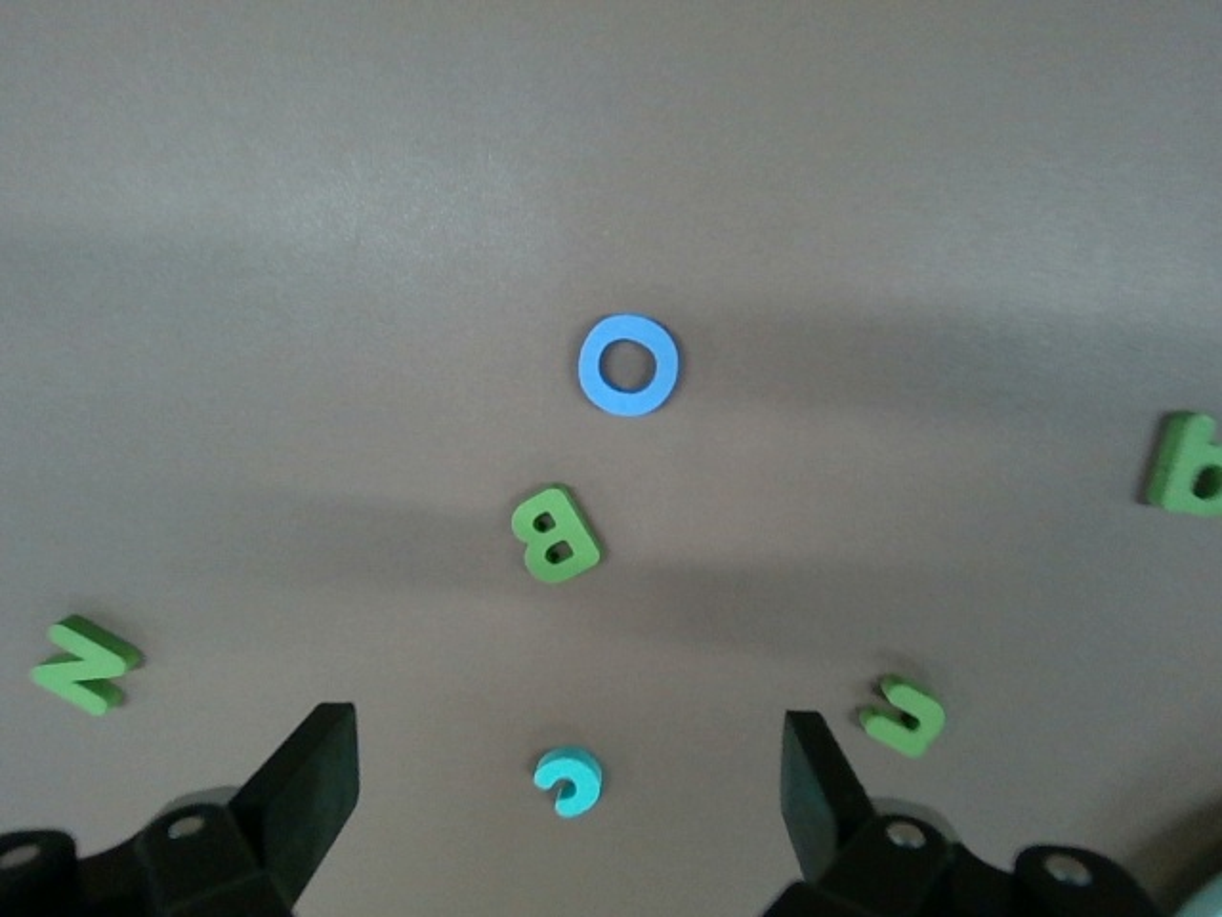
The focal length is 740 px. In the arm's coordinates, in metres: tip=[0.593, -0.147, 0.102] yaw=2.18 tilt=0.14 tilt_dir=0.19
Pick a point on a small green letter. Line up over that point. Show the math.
Small green letter: pixel (562, 549)
Spot straight below the gripper: (603, 579)
Offset right in the image ≈ -0.015 m
Offset up in the image ≈ 0.012 m
Image right, in the arm's axes = (cos(yaw), sin(yaw)) = (cos(2.18), sin(2.18)) = (-0.572, 0.820)
Image up, in the arm's axes = (-sin(yaw), cos(yaw)) = (-0.820, -0.572)
Move = offset right × image right + offset up × image up = -0.015 × (-0.572, 0.820) + 0.012 × (-0.820, -0.572) = (-0.001, -0.019) m
Target = tip + move = (0.593, -0.147) + (-0.001, -0.019) = (0.592, -0.166) m
Length of the move = √((-0.001)² + (-0.019)²) = 0.019 m
Lined up to begin with (within 0.02 m)? 0.019 < 0.02, so yes
